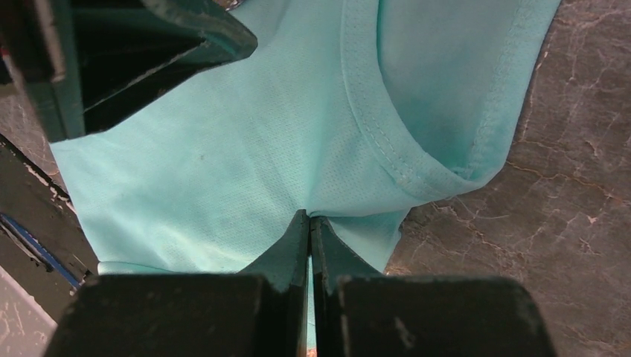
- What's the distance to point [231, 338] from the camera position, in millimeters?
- 30 millimeters
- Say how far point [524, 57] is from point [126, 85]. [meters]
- 0.145 meters
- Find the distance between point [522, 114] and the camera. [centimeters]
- 13.1 centimeters
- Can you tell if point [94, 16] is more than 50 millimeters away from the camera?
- yes
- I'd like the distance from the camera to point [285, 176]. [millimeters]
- 161 millimeters
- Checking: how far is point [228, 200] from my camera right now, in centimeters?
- 17.5 centimeters
